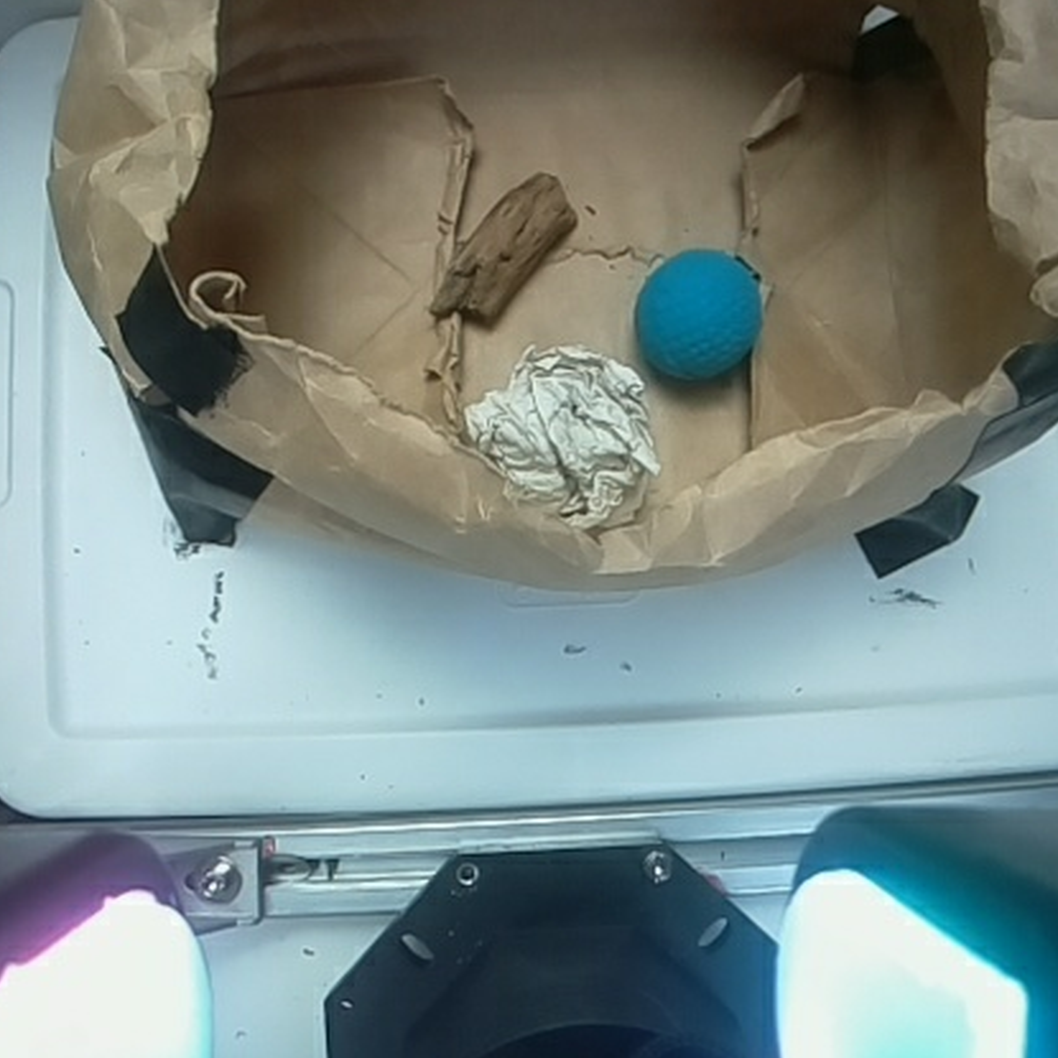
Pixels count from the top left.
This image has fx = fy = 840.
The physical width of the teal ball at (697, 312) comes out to 4 centimeters.
